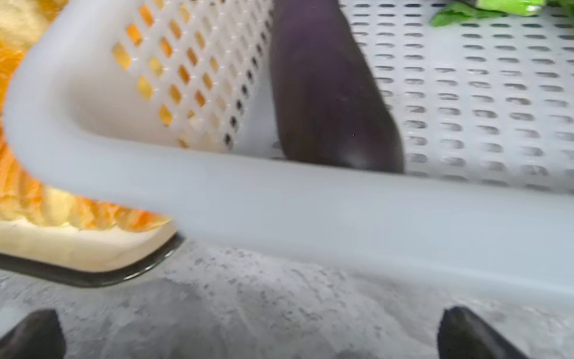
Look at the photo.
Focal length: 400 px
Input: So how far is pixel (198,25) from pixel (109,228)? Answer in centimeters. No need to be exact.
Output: 10 centimeters
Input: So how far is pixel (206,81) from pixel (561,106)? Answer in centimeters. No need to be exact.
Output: 17 centimeters
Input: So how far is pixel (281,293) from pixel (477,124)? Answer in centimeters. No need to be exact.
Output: 12 centimeters
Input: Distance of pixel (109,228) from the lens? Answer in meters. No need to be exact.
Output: 0.18 meters
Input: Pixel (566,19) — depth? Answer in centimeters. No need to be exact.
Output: 22 centimeters
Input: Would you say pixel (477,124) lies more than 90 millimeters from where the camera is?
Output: yes
